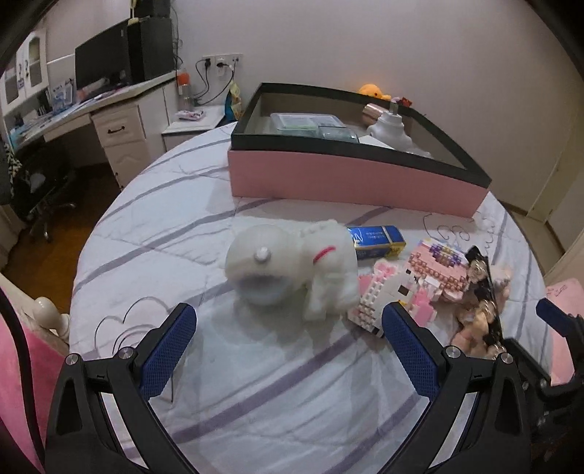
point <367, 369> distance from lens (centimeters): 10
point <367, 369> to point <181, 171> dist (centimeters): 23
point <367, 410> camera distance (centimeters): 9
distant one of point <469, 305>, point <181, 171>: point <181, 171>
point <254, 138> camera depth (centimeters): 15
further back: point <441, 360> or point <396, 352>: point <396, 352>
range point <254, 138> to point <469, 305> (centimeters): 20
